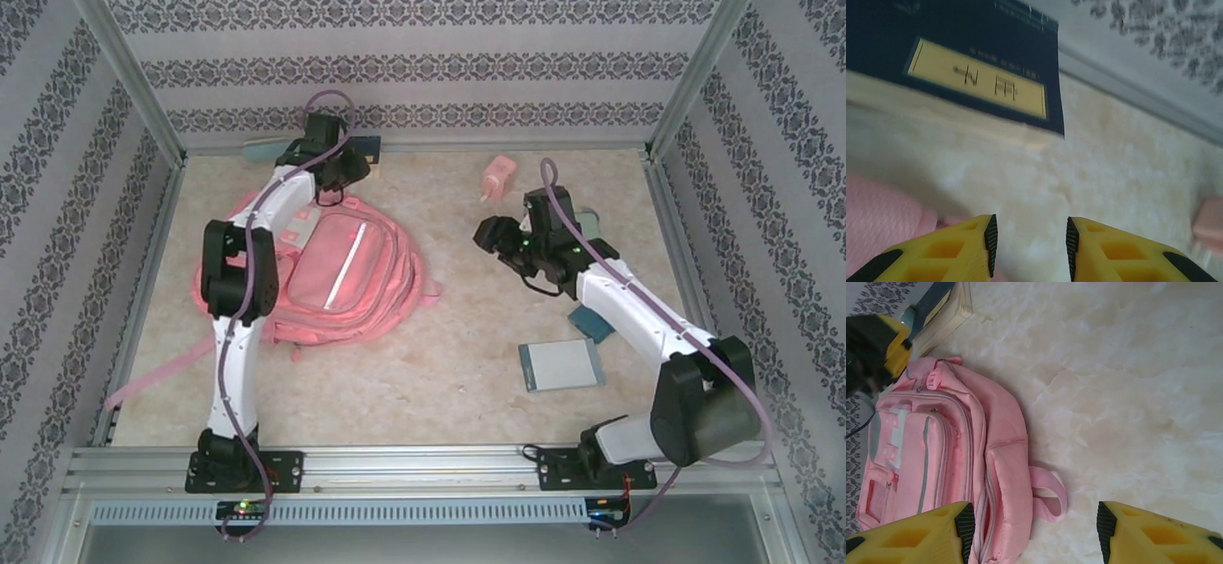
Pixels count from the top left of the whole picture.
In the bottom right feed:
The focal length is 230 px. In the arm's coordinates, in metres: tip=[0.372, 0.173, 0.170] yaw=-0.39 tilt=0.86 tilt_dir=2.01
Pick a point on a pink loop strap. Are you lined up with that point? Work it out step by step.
Pink loop strap: pixel (1049, 496)
Spot straight below the gripper: (1146, 474)
Offset right in the image ≈ -0.112 m
Offset up in the image ≈ -0.035 m
Image right, in the arm's axes = (cos(yaw), sin(yaw)) = (cos(-0.39), sin(-0.39)) = (0.925, -0.380)
Image up, in the arm's axes = (-sin(yaw), cos(yaw)) = (0.380, 0.925)
Move = offset right * image right + offset up * image up = -0.112 * (0.925, -0.380) + (-0.035) * (0.380, 0.925) = (-0.117, 0.010) m
New position = tip + move = (0.372, 0.173) + (-0.117, 0.010) = (0.255, 0.183) m
Length of the move = sqrt((-0.117)^2 + 0.010^2) = 0.117 m
Lined up (within 0.02 m)? 0.117 >= 0.02, so no
